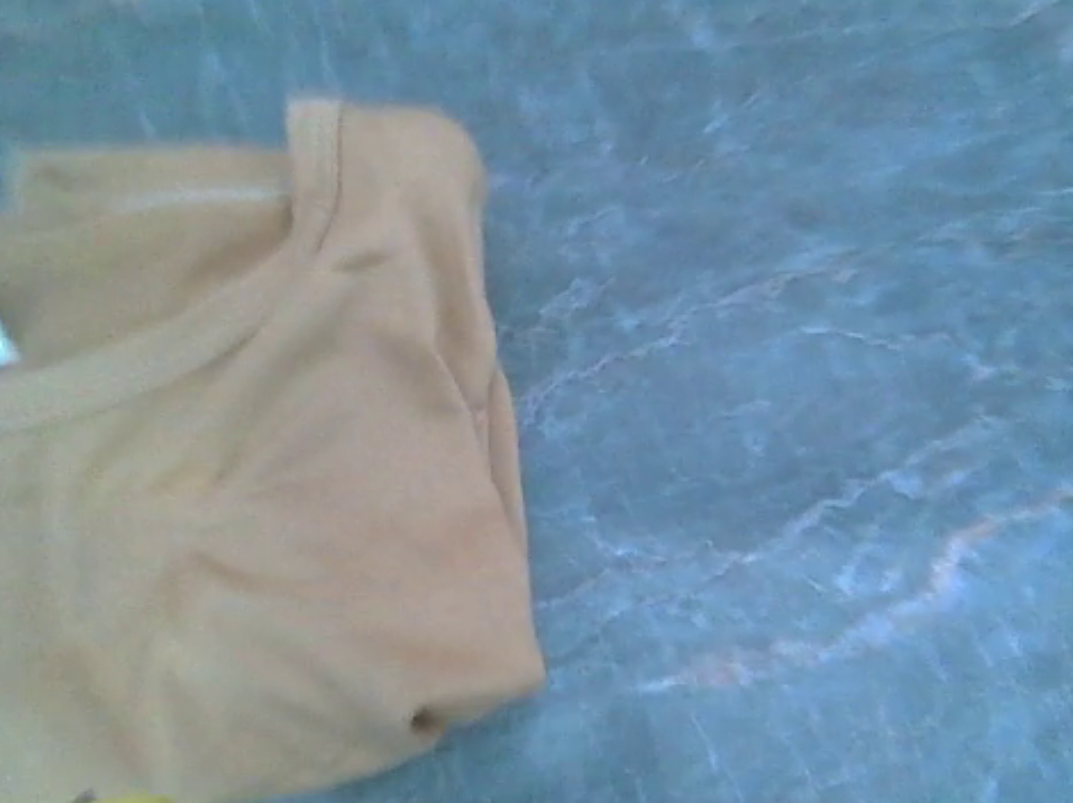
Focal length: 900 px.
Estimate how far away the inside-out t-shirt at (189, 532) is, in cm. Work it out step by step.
Actual size ≈ 16.1 cm
Edges: (138, 146), (226, 802)
Apparent size = √((226 - 138)² + (802 - 146)²) = 662 px
Depth = focal length × actual size / apparent size = 900 × 16.1 / 662 = 21.9 cm
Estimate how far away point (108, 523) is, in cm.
20.5
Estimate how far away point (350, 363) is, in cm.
21.2
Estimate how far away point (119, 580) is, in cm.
20.3
